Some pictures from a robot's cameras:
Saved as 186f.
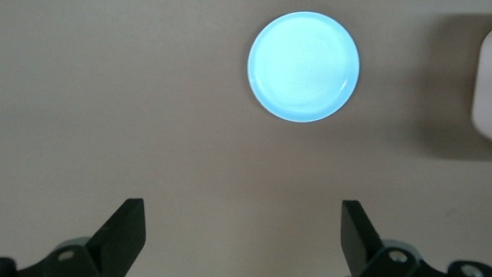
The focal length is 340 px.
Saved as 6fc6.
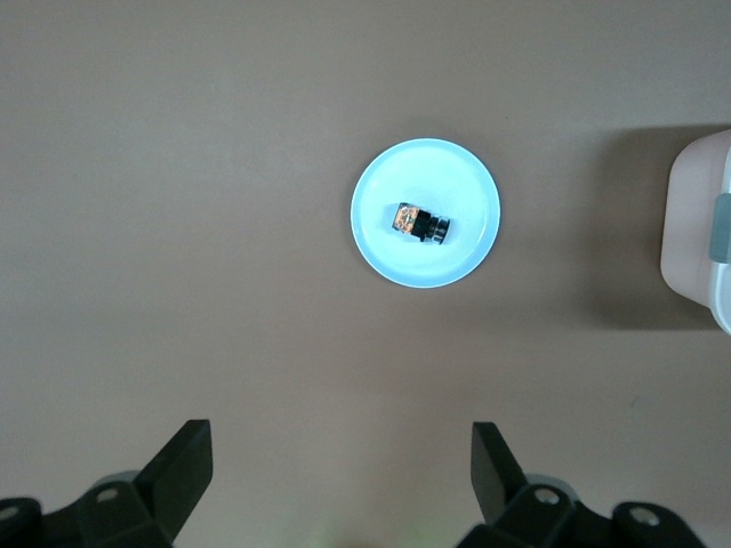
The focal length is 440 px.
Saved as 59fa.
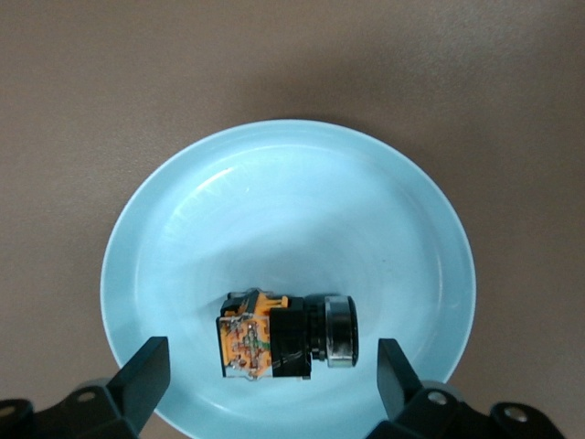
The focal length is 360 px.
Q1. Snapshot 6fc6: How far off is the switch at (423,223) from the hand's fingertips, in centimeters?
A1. 40.7

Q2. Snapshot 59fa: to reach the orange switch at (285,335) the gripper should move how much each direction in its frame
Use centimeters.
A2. right 0.6; up 0.9; forward 0.3

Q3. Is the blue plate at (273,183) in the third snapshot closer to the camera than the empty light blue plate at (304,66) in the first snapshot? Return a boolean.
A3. true

